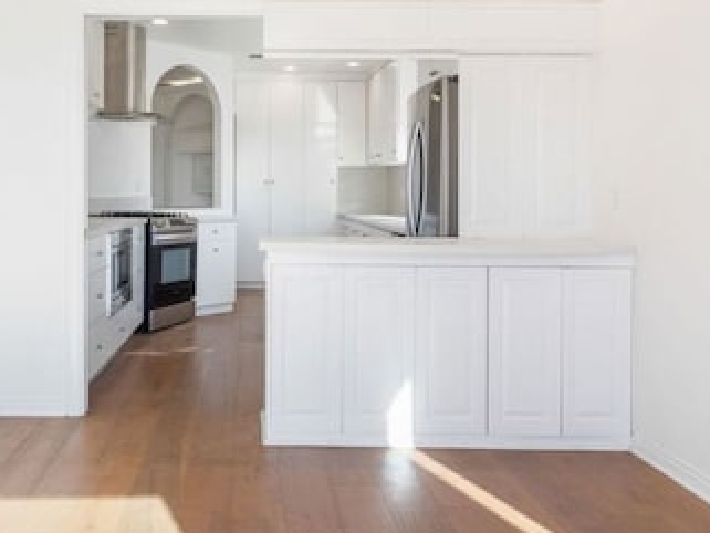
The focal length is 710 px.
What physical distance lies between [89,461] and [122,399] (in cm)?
96

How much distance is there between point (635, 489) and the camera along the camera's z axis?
10.4 feet

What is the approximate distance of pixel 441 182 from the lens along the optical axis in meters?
4.02

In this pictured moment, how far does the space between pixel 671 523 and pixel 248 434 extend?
1794 millimetres

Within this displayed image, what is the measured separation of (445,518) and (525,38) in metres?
2.44

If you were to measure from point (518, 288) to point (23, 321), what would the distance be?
250 cm

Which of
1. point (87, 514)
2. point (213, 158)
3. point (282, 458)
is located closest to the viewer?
point (87, 514)

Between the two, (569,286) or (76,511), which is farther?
(569,286)

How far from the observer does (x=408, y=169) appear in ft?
14.3

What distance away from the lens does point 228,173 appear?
6.90m

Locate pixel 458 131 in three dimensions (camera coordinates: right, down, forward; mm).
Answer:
(550, -742, 3930)

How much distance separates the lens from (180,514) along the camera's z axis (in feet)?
8.63

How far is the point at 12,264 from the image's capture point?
351 centimetres

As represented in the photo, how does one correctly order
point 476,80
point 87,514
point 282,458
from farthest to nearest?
point 476,80 → point 282,458 → point 87,514

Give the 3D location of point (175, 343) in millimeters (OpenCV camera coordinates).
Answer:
(-1392, 593, 5408)

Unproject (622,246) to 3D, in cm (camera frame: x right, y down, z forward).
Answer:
(126, -11, 363)

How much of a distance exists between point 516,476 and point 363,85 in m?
3.97

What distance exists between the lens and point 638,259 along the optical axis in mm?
3581

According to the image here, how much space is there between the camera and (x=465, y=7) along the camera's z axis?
377cm

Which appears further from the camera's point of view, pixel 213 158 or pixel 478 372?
pixel 213 158

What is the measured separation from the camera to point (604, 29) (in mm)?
3819

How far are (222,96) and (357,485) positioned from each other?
4.73m

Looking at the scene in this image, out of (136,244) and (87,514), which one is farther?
(136,244)
